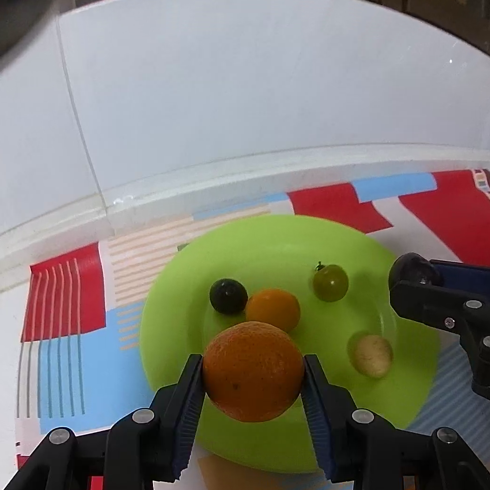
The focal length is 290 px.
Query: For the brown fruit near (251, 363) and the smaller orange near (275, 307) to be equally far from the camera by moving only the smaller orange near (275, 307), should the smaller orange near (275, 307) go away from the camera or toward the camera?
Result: toward the camera
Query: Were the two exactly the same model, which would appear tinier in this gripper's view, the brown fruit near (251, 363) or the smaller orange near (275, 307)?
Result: the smaller orange
